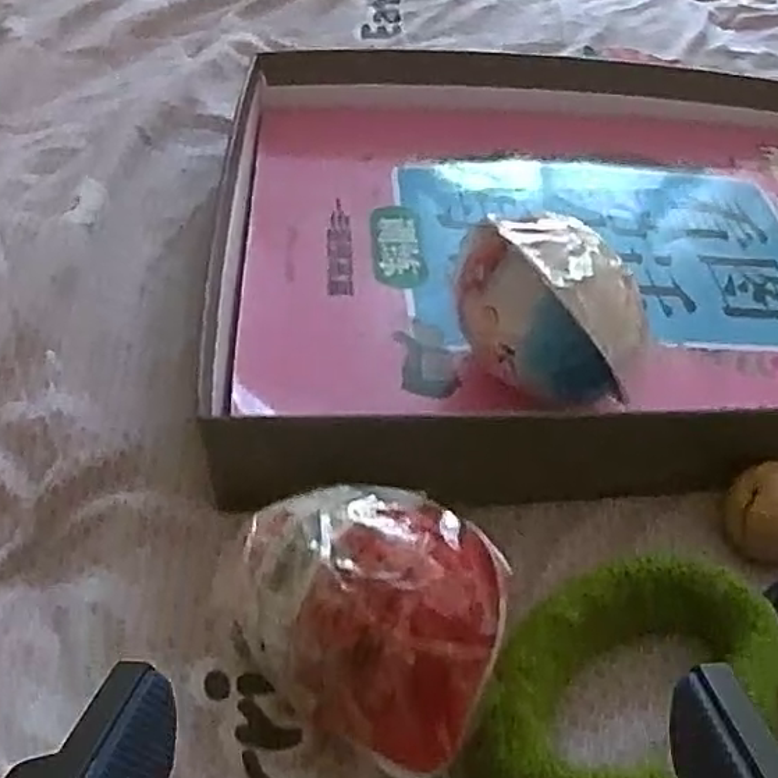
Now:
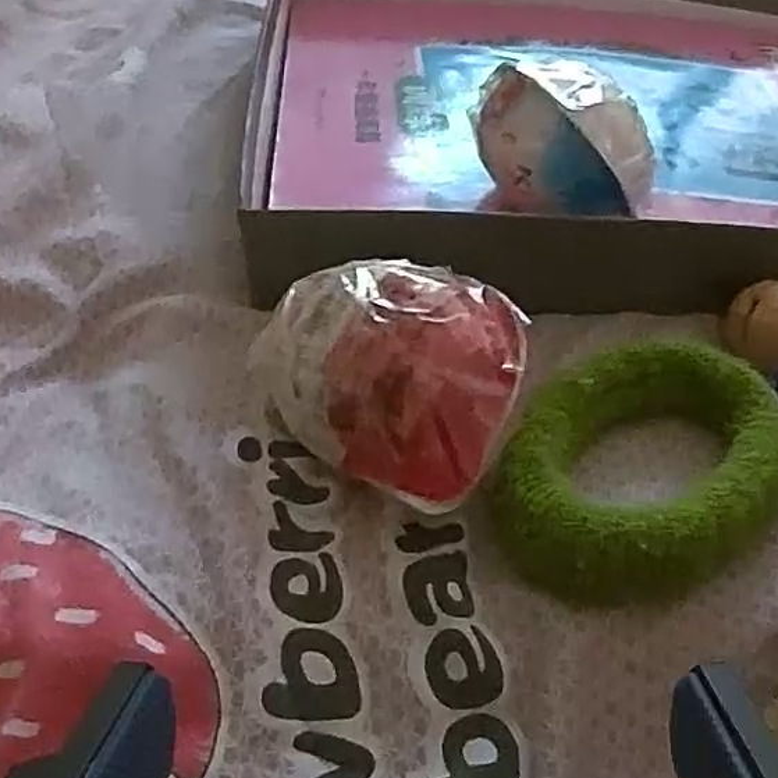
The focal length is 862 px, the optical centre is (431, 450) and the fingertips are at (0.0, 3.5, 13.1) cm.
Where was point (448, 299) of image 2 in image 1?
[420, 557]
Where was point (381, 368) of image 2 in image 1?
[351, 640]
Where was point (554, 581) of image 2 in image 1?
out of view
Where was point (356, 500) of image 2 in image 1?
[329, 747]
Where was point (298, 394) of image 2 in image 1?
[264, 649]
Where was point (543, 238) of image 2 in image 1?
[527, 435]
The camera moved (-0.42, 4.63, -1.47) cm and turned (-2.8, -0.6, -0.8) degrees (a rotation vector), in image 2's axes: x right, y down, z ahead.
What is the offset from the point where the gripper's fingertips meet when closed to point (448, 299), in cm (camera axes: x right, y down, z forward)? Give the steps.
In image 1: (420, 557)
Lens distortion: small
Corrected for the turn = (420, 557) rotated by (2.8, 0.6, 0.8) degrees = (428, 514)
Parallax in y = 514 − 299 = 215 px
Pixels from centre = 514 − 450 = 64 px
Depth = (focal length × move down − pixels from centre × move ahead) ÷ parallax = (862 × 4.63 − 64 × (-1.47)) ÷ 215 = (3991.06 − (-94.08)) ÷ 215 = 4085.14 ÷ 215 = 19.0 cm
Right of the camera = (x − centre x) × depth ÷ focal length = (448 − 431) × 19.0 ÷ 862 = 0.4 cm
Down from the camera = (y − centre y) × depth ÷ focal length = (299 − 450) × 19.0 ÷ 862 = -3.3 cm
From the fingertips = (right, down, depth) − fingertips = (0.4, -3.3, 19.0) − (0.0, 3.5, 13.1) = (0.4, -6.8, 5.9) cm
Between the fingers? no
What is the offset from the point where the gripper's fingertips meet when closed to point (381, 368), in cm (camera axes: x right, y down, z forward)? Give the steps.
In image 1: (351, 640)
Lens distortion: small
Corrected for the turn = (351, 640) rotated by (2.8, 0.6, 0.8) degrees = (358, 595)
Parallax in y = 595 − 368 = 227 px
Pixels from centre = 595 − 450 = 145 px
Depth = (focal length × move down − pixels from centre × move ahead) ÷ parallax = (862 × 4.63 − 145 × (-1.47)) ÷ 227 = (3991.06 − (-213.15)) ÷ 227 = 4204.21 ÷ 227 = 18.5 cm
Right of the camera = (x − centre x) × depth ÷ focal length = (381 − 431) × 18.5 ÷ 862 = -1.1 cm
Down from the camera = (y − centre y) × depth ÷ focal length = (368 − 450) × 18.5 ÷ 862 = -1.8 cm
From the fingertips = (right, down, depth) − fingertips = (-1.1, -1.8, 18.5) − (0.0, 3.5, 13.1) = (-1.1, -5.3, 5.4) cm
Between the fingers? no
